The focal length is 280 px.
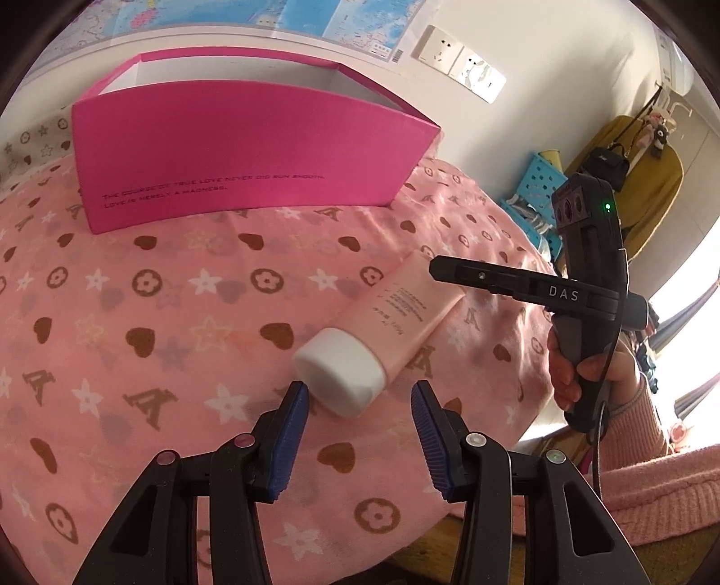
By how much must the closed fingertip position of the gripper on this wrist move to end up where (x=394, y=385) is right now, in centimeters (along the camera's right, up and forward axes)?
(1.9, -0.5, 2.6)

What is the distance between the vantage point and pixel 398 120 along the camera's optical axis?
7.19 inches

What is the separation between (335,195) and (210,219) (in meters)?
0.114

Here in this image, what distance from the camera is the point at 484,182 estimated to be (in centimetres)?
71.7

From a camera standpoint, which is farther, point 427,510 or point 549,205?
point 549,205

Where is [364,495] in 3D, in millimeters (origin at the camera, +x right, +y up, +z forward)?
(2, -87, 115)

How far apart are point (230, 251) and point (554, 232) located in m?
1.180

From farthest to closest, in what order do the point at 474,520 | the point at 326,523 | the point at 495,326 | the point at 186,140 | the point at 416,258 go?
the point at 495,326 > the point at 416,258 > the point at 186,140 > the point at 326,523 > the point at 474,520

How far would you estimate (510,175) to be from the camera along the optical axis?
0.731m

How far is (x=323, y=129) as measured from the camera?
16.6cm

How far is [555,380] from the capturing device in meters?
0.191

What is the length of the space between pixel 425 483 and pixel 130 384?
161mm

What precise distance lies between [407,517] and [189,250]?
205 mm

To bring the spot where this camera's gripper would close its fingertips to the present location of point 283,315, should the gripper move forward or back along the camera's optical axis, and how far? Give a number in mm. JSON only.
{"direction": "forward", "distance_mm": 28}

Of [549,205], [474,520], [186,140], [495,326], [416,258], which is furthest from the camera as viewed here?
[549,205]

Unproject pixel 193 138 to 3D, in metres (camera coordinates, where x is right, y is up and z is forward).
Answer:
(-0.104, 0.111, 0.122)

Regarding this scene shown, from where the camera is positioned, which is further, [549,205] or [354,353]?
[549,205]

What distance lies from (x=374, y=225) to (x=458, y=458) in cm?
22.0

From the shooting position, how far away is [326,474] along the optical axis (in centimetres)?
11.5

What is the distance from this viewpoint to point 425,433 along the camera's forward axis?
9.3cm

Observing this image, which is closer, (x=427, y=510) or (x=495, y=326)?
(x=427, y=510)

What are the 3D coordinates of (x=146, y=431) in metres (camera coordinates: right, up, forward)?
(-0.098, -0.053, 0.091)

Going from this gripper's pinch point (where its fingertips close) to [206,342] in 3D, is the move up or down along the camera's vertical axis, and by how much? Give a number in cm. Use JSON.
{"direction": "up", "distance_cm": 2.1}

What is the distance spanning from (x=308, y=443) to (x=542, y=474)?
10.1 cm

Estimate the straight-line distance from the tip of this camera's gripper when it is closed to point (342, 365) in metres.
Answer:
0.019

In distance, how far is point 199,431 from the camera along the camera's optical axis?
10.3 cm

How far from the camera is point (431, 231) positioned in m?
0.282
